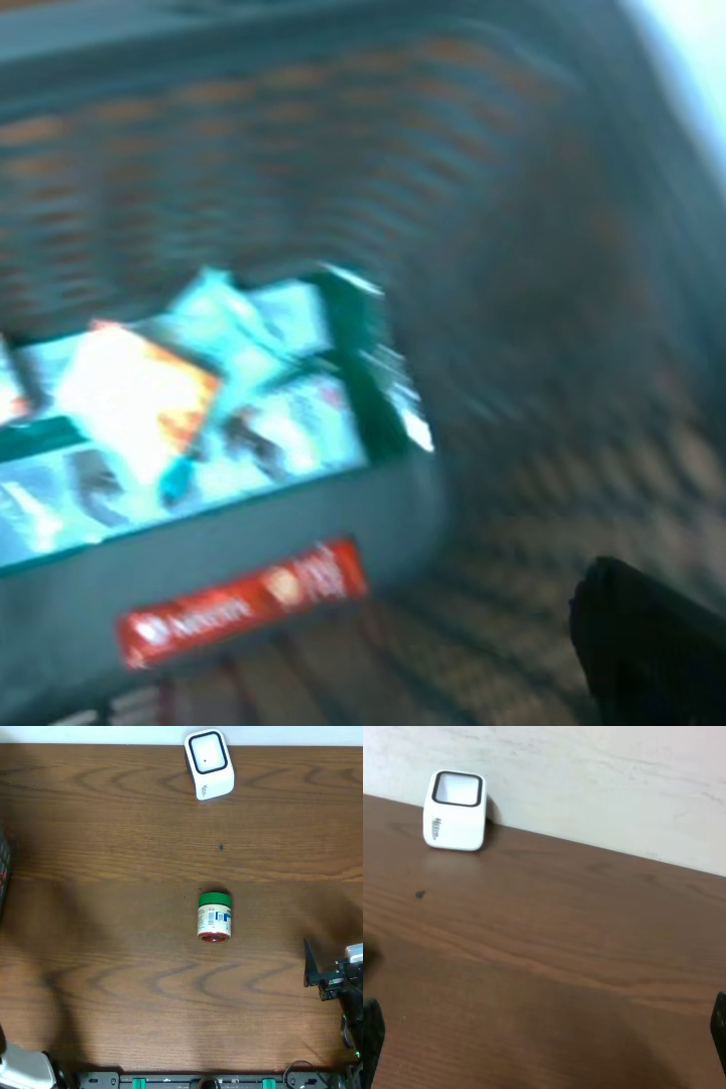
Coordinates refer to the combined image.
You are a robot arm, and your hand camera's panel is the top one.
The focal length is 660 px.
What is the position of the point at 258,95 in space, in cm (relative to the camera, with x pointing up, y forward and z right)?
(11.1, 26.9, -4.4)

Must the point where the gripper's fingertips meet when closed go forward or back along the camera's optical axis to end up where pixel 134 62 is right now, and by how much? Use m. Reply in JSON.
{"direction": "forward", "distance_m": 0.130}

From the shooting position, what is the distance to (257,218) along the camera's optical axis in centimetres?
37.4

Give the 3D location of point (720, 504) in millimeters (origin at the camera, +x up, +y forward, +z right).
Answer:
(-53, 264, 131)

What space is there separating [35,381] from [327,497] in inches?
8.01

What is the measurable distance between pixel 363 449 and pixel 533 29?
0.881ft

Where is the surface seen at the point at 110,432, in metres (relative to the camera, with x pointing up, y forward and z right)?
(-0.041, 0.370, -0.150)

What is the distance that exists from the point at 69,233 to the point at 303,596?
0.261m

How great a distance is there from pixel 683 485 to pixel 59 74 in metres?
0.281

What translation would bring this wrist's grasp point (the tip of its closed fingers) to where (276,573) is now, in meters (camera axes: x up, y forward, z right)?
(-0.101, 0.321, -0.040)

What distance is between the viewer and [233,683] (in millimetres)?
352

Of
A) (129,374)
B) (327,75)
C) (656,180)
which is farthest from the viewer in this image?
(129,374)

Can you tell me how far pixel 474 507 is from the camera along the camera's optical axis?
0.425 meters

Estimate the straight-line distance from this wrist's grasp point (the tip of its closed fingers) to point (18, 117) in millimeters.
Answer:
208

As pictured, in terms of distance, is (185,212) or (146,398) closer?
(185,212)

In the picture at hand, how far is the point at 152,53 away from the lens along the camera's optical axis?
0.225m

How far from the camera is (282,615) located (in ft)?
1.335

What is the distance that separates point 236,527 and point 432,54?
292 mm

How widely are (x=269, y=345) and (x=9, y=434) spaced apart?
173 mm

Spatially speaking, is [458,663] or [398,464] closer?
[458,663]

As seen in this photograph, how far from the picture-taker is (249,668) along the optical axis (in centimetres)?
36.4

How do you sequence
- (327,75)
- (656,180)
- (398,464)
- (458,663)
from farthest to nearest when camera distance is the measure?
(398,464)
(458,663)
(327,75)
(656,180)

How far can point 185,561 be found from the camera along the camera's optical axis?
15.78 inches

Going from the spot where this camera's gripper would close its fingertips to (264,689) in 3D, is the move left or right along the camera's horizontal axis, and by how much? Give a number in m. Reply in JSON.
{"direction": "left", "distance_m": 0.036}

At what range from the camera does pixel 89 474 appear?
38.5 centimetres

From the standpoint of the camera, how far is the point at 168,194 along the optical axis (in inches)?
12.22

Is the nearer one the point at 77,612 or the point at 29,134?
the point at 29,134
